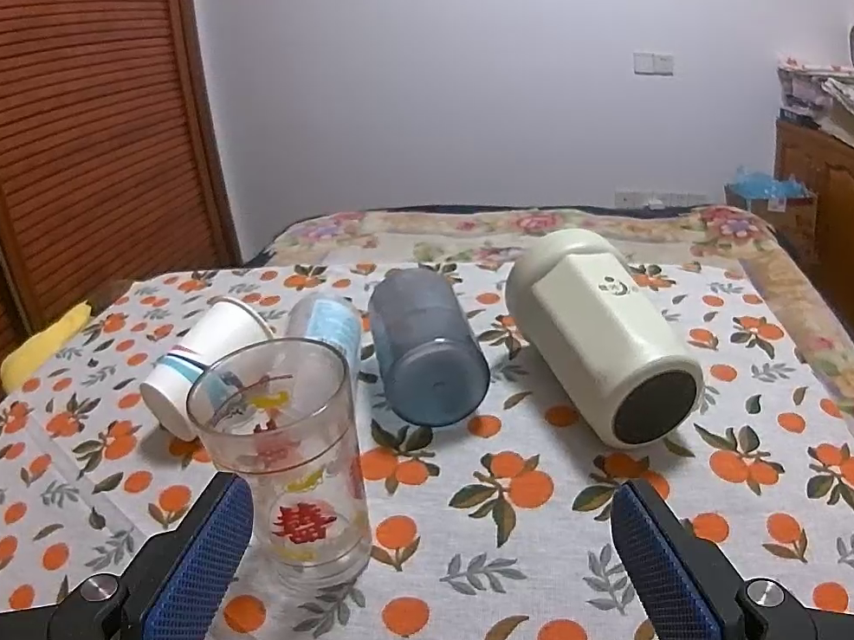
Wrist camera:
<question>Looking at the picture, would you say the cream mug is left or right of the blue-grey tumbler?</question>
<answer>right</answer>
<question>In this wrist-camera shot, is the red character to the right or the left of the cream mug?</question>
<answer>left</answer>
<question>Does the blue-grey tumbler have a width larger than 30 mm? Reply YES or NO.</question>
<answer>YES</answer>
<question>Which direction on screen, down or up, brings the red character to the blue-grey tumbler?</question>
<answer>up</answer>
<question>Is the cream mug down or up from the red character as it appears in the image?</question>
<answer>up</answer>
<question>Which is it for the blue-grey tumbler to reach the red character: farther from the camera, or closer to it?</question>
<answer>closer</answer>
